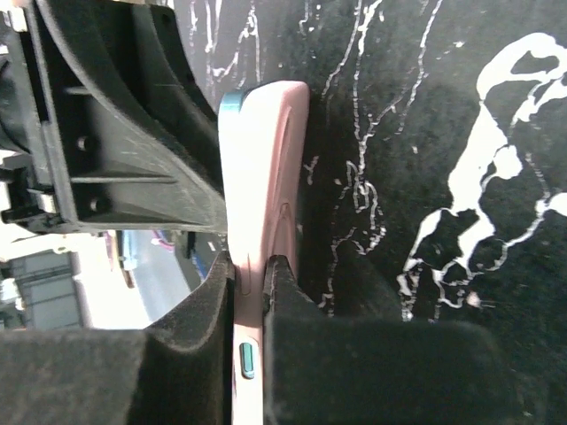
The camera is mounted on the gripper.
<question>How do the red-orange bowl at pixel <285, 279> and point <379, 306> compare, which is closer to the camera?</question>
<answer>not in view</answer>
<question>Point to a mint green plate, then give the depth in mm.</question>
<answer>can't see any mint green plate</answer>
<question>Is a pink phone case in the frame? (Y/N)</question>
<answer>Y</answer>
